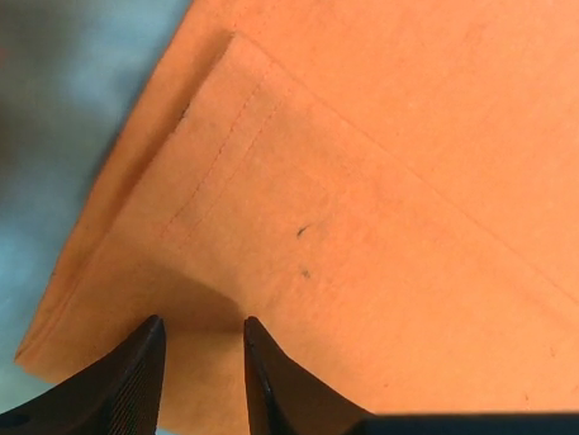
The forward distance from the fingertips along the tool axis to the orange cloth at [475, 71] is 6cm.
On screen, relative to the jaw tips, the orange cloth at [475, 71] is higher.
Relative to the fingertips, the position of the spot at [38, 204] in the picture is higher.
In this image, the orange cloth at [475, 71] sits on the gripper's right.
